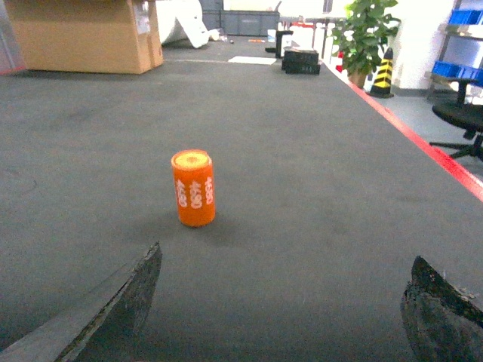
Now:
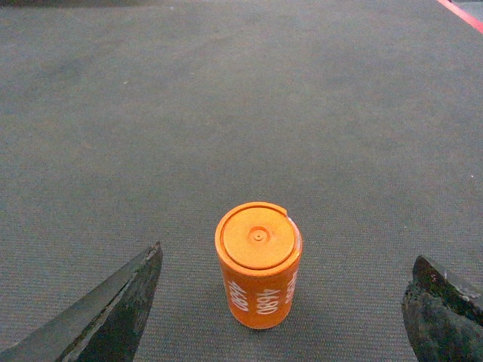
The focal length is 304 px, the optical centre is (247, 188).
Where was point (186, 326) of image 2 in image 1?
[154, 225]
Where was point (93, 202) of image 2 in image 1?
[100, 178]
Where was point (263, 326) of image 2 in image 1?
[196, 223]
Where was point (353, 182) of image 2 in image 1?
[263, 172]
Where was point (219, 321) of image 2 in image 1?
[173, 223]
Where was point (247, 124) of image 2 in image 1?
[203, 145]
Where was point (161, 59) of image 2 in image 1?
[148, 111]
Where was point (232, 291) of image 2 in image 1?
[178, 191]
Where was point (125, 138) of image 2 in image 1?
[122, 150]
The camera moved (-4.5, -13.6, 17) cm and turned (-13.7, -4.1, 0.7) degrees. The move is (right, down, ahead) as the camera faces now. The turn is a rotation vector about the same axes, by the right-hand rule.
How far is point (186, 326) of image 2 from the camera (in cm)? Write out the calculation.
Match in image 1: (154, 225)
Lens distortion: small
With the camera's turn undone = (154, 225) rotated by (13.7, 4.1, -0.7) degrees = (177, 153)
Disparity in y = 153 - 326 = -173 px
Pixels from centre = 153 - 188 = -35 px
Depth = (focal length * move down - pixels from centre * move ahead) / disparity = (304 * (-13.6) - (-35) * 17) / (-173) = (-4134.4 - (-595)) / (-173) = -3539.4 / (-173) = 20.5 cm
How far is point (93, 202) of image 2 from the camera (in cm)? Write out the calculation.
Match in image 1: (100, 178)
Lens distortion: small
With the camera's turn undone = (100, 178) rotated by (13.7, 4.1, -0.7) degrees = (121, 106)
Disparity in y = 106 - 202 = -96 px
Pixels from centre = 106 - 188 = -82 px
Depth = (focal length * move down - pixels from centre * move ahead) / disparity = (304 * (-13.6) - (-82) * 17) / (-96) = (-4134.4 - (-1394)) / (-96) = -2740.4 / (-96) = 28.5 cm
